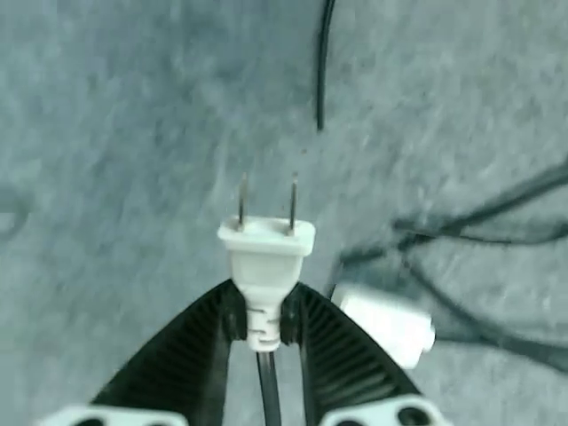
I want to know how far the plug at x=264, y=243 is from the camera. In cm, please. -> I'd estimate 10.9 cm.
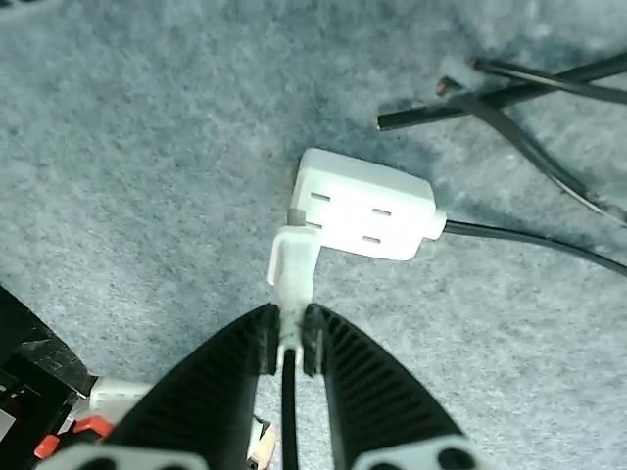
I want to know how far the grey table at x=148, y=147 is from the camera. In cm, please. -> I'd estimate 16.8 cm.
